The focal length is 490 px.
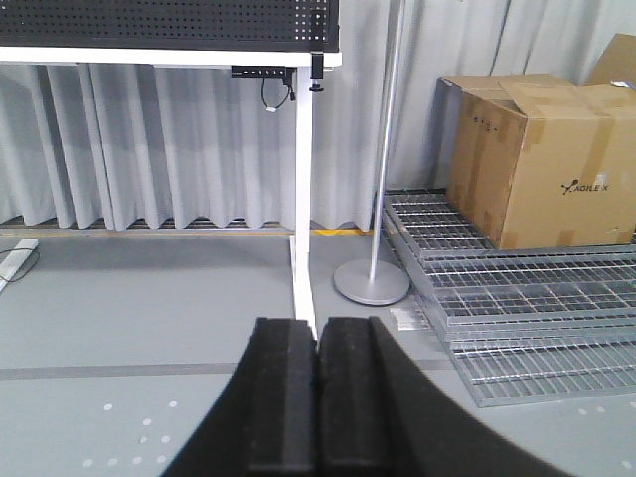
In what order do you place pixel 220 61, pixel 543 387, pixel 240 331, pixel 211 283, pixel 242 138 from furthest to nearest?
pixel 242 138 → pixel 211 283 → pixel 240 331 → pixel 543 387 → pixel 220 61

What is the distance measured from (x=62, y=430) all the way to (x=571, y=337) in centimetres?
142.1

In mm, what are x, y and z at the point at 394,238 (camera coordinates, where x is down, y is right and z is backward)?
(63, 305, -1915)

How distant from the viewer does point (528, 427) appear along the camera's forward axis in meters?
1.226

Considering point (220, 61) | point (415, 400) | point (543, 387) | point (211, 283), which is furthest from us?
point (211, 283)

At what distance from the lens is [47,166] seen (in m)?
1.965

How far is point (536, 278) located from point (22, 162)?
1945 mm

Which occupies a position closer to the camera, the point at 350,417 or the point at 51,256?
the point at 350,417

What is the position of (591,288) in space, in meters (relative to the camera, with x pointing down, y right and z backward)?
(0.211, 0.887, -1.590)

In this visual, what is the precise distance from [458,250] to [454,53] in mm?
879

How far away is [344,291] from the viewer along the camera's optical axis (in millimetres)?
1711

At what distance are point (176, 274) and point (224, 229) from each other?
368 millimetres

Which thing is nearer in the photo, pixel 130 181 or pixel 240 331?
pixel 240 331

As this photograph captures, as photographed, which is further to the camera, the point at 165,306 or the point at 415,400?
the point at 165,306

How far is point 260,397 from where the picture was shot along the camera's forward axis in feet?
0.297

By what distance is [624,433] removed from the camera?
121.6 centimetres

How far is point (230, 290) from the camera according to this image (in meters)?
1.735

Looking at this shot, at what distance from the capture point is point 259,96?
74.72 inches

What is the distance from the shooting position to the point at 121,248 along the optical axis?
1.974 metres

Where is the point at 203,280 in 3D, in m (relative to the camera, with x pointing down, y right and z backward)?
(0.210, -0.408, -1.786)

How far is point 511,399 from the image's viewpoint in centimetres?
129.4

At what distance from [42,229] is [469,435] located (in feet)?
7.502

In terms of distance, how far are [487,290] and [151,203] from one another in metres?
1.350
